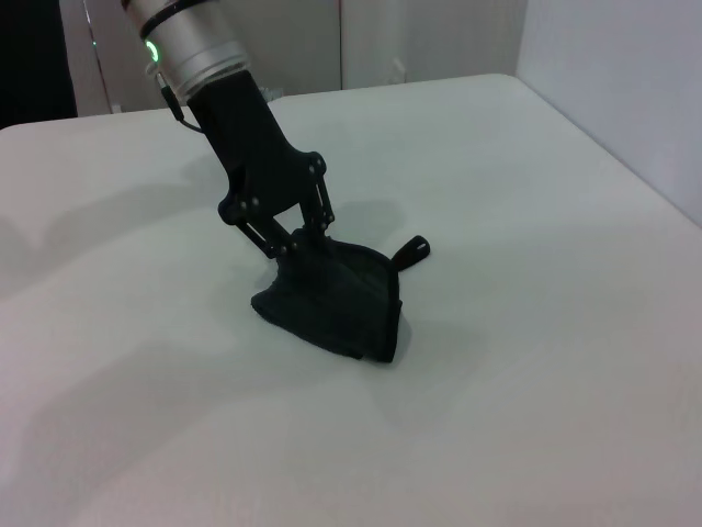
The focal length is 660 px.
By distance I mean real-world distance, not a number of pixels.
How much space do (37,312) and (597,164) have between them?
0.510 metres

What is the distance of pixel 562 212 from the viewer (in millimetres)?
587

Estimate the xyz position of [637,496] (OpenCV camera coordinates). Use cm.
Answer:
(15.4, 12.7, 36.9)

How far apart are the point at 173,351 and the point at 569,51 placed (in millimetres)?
518

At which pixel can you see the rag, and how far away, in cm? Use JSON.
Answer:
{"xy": [336, 299], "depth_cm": 45.0}

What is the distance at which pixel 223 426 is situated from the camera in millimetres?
395

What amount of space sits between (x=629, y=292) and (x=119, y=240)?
0.398 metres

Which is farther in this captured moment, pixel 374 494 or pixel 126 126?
pixel 126 126

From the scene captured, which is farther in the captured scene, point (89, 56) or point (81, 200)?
point (89, 56)

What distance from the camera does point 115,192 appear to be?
0.588 meters

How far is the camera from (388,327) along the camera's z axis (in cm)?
43.5

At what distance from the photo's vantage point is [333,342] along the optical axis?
441 mm

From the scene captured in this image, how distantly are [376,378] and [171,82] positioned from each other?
0.722ft

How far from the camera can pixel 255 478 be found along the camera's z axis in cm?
36.9

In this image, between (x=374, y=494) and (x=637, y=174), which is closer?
(x=374, y=494)

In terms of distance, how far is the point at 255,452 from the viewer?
382 mm

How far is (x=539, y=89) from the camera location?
77.1cm

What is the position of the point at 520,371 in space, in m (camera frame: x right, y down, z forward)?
(0.107, 0.070, 0.438)
